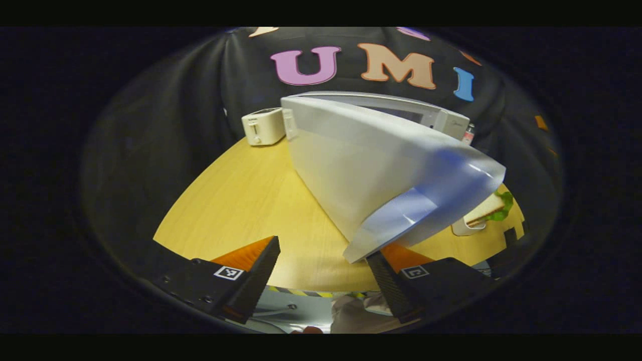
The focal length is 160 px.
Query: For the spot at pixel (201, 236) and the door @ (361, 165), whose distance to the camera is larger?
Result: spot at pixel (201, 236)
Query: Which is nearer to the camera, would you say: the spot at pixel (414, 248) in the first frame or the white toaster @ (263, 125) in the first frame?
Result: spot at pixel (414, 248) in the first frame
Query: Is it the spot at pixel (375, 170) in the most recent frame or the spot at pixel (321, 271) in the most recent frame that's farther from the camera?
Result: spot at pixel (321, 271) in the most recent frame
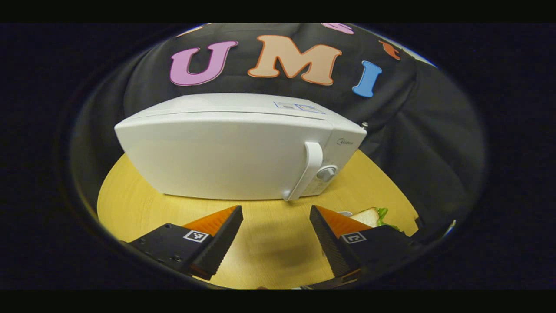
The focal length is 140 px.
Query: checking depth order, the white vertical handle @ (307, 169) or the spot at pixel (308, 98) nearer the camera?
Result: white vertical handle @ (307, 169)
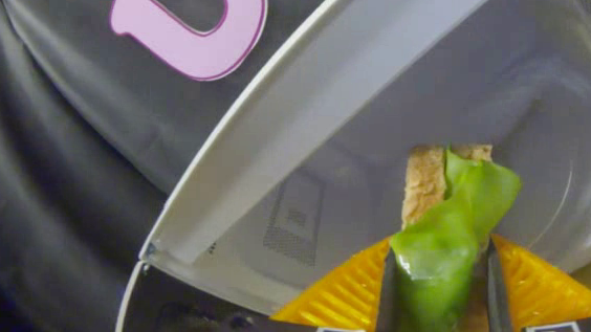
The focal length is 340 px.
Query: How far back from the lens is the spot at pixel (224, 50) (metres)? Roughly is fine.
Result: 0.50
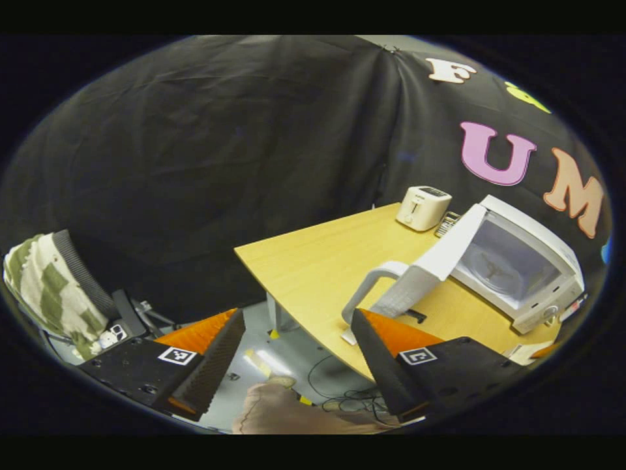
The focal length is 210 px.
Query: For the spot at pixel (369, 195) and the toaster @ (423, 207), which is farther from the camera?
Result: spot at pixel (369, 195)
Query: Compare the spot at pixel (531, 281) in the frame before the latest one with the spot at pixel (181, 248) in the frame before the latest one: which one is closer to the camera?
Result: spot at pixel (531, 281) in the frame before the latest one
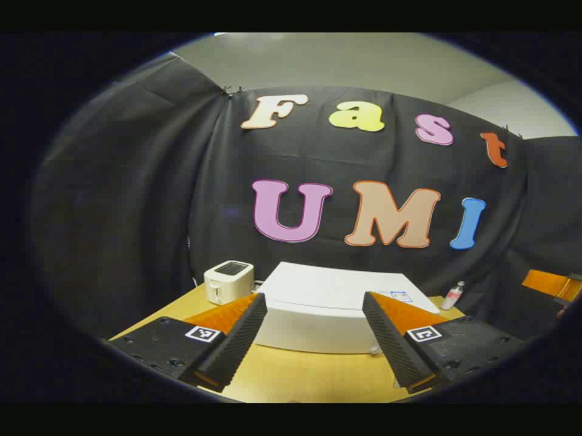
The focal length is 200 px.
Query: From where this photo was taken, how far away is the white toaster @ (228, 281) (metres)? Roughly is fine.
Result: 0.56
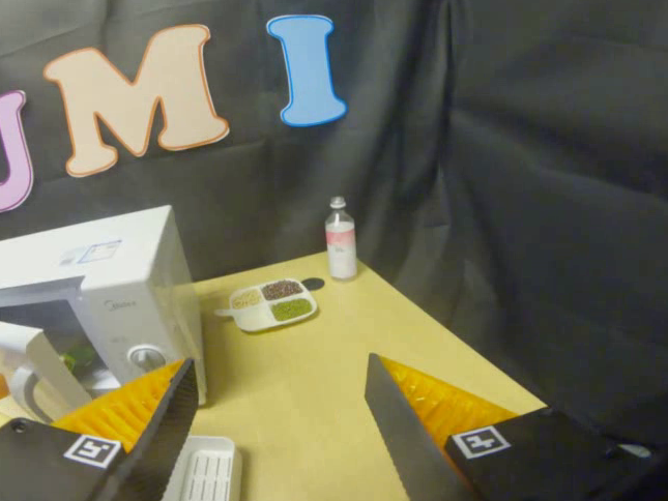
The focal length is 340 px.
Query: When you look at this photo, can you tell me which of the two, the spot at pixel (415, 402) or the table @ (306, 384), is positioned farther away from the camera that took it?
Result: table @ (306, 384)
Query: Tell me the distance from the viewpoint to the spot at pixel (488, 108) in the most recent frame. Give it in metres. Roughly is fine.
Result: 0.67
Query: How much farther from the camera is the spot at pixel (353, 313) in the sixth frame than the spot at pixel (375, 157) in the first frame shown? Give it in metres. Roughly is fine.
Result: 0.47
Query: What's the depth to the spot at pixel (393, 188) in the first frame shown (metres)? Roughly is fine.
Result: 0.10
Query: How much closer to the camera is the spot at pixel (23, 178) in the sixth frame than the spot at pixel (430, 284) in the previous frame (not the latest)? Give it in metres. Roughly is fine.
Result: 0.15
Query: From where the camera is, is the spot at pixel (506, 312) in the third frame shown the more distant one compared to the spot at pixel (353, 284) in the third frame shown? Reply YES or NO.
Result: NO
